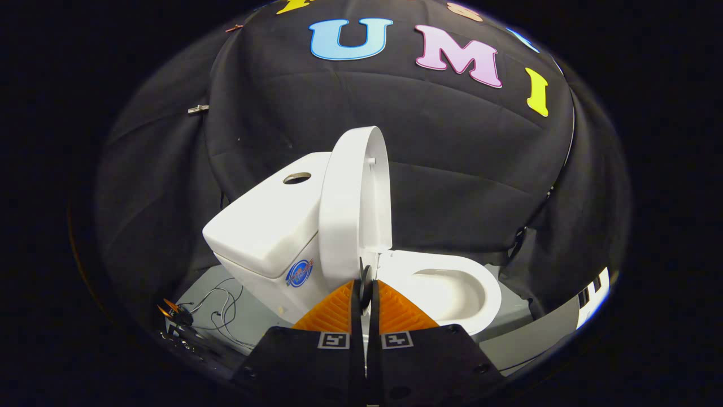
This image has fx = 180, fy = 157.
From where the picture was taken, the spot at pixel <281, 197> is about 24 cm away.
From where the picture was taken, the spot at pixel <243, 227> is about 18 cm away.
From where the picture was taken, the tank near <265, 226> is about 18 cm away.
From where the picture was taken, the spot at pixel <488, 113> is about 54 cm away.
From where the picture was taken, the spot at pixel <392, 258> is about 55 cm away.
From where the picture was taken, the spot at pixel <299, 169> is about 34 cm away.
